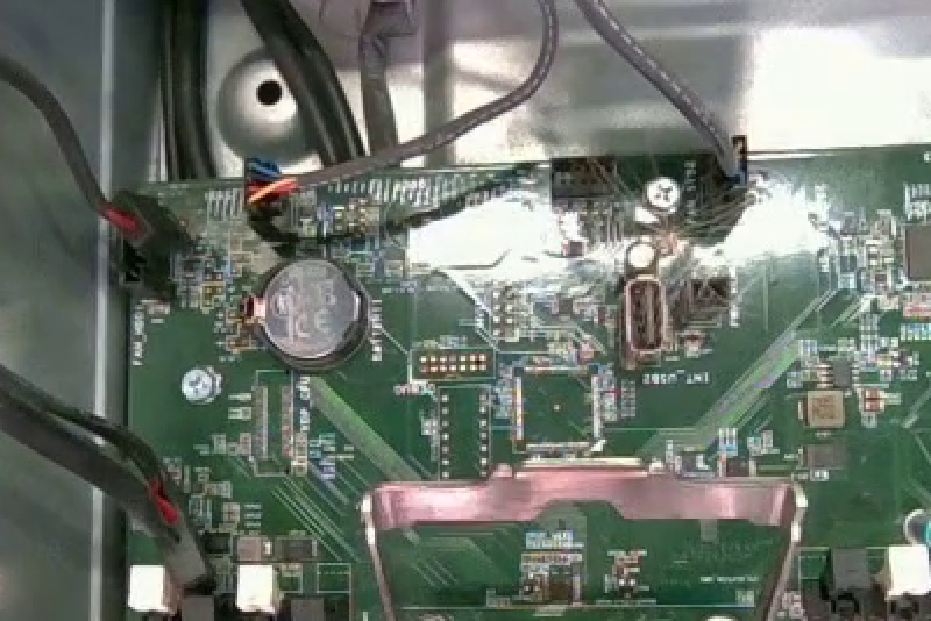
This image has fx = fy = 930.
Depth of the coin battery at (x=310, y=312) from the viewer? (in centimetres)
18.3cm
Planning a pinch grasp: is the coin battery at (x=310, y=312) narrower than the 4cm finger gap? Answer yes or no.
yes
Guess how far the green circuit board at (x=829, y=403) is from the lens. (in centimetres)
17.6cm
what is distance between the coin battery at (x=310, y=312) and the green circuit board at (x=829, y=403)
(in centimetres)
10.2cm
